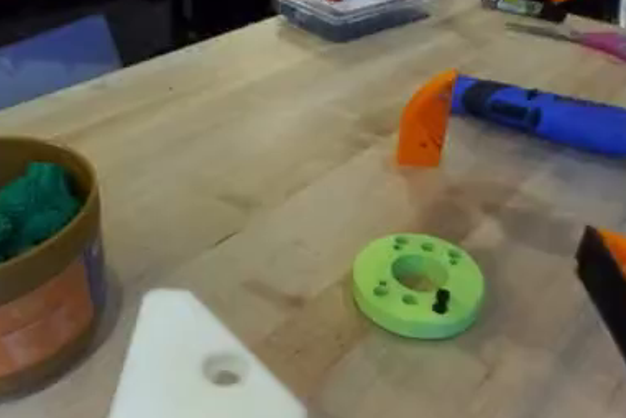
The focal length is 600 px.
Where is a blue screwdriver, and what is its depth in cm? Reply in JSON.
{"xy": [605, 129], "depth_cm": 55.3}
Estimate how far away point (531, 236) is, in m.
0.476
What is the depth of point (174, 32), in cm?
291.5
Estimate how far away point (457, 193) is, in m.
0.519
